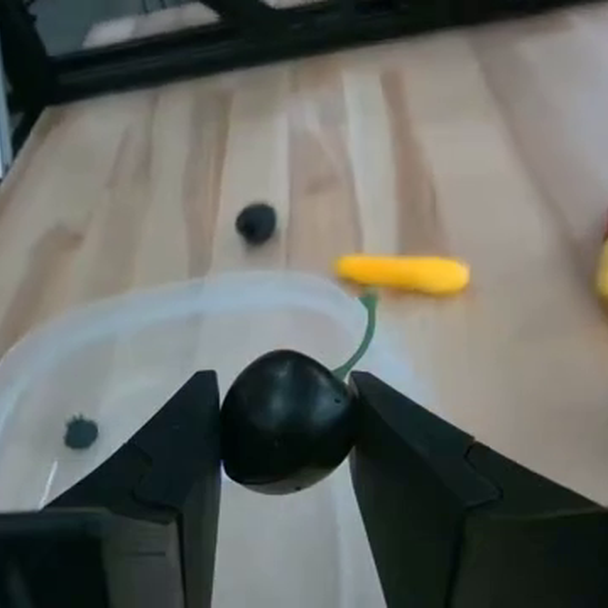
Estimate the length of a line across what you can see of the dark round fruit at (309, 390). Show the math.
Physical size ~ 2.1 cm
Opposite edges: (237, 377), (355, 399)
Size in the image = sqrt((355 - 237)**2 + (399 - 377)**2) = 120 px
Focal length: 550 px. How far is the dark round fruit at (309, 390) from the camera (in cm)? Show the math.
Depth = focal length * physical size / size in the image = 550 * 2.1 / 120 = 9.6 cm
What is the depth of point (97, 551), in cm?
3.4
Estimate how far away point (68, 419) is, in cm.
26.3
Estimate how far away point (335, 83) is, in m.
0.43
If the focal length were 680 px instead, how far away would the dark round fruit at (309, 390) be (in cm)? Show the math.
Depth = focal length * physical size / size in the image = 680 * 2.1 / 120 = 11.9 cm
